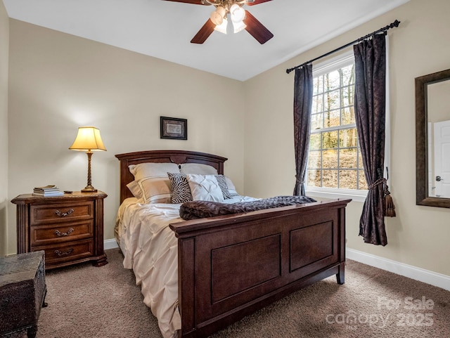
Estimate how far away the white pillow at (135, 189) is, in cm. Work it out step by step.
Edges: (130, 182), (141, 198)
Actual size ≈ 24.5 cm
Size in pixels = √((141 - 130)² + (198 - 182)²) = 19 px
Focal length ≈ 240 px
Depth = focal length × actual size / size in pixels = 240 × 24.5 / 19 = 309.5 cm
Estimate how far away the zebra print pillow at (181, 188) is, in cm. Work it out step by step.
Edges: (179, 173), (179, 203)
Actual size ≈ 34.5 cm
Size in pixels = 203 - 173 = 30 px
Depth = focal length × actual size / size in pixels = 240 × 34.5 / 30 = 276.0 cm
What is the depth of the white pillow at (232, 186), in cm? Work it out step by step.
Edges: (225, 176), (233, 194)
Actual size ≈ 27.8 cm
Size in pixels = √((233 - 225)² + (194 - 176)²) = 20 px
Depth = focal length × actual size / size in pixels = 240 × 27.8 / 20 = 333.6 cm
